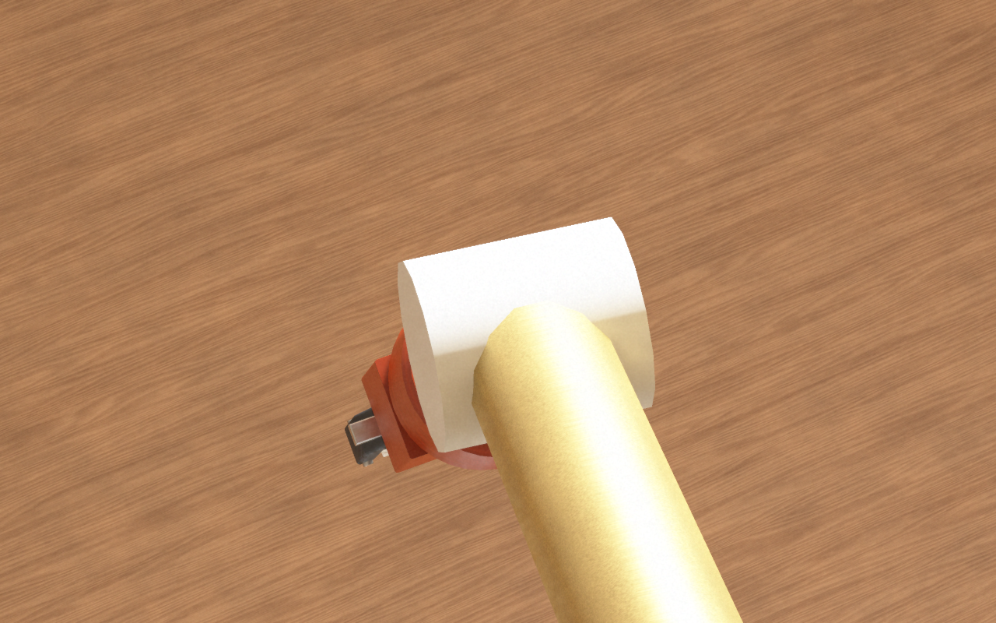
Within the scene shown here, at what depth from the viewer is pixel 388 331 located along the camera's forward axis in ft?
9.88

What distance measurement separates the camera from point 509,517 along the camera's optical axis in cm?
288.7

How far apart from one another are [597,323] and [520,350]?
35 mm

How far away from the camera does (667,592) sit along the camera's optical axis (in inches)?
43.45

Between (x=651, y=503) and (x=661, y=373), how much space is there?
1.83 metres

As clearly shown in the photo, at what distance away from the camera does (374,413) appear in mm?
1440

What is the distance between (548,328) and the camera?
123.3 cm

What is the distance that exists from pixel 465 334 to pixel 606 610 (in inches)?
6.49

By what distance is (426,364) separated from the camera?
126.3 centimetres

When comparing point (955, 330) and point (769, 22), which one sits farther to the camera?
point (769, 22)

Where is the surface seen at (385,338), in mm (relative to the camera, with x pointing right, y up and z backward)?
(-93, -22, -3007)

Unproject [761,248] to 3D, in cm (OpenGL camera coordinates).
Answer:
(22.2, 5.3, -306.1)

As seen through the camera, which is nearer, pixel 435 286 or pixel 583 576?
pixel 583 576

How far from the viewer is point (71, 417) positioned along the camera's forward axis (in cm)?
296.0

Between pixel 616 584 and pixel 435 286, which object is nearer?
pixel 616 584

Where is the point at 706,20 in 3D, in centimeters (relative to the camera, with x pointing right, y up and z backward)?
(18.6, 25.9, -323.2)

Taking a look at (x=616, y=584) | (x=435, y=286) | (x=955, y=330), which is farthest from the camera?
(x=955, y=330)

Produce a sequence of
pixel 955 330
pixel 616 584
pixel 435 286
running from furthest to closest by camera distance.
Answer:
pixel 955 330 > pixel 435 286 > pixel 616 584

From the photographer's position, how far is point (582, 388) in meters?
1.20

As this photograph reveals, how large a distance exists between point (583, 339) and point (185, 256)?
1861 millimetres

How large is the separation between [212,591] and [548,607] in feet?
0.87

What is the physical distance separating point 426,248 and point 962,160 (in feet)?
1.54

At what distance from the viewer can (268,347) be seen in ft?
9.85
